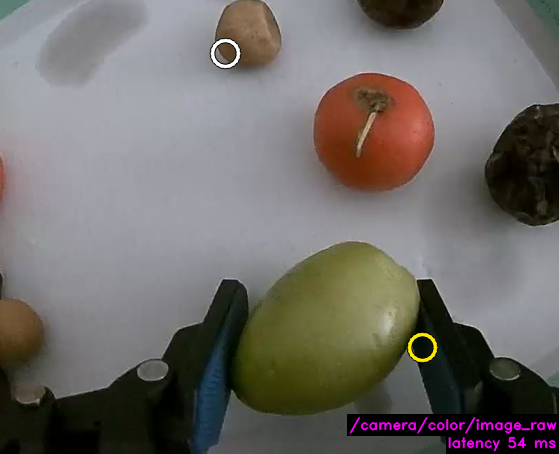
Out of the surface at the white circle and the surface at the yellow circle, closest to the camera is the surface at the yellow circle.
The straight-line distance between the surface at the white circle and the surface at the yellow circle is 12 cm.
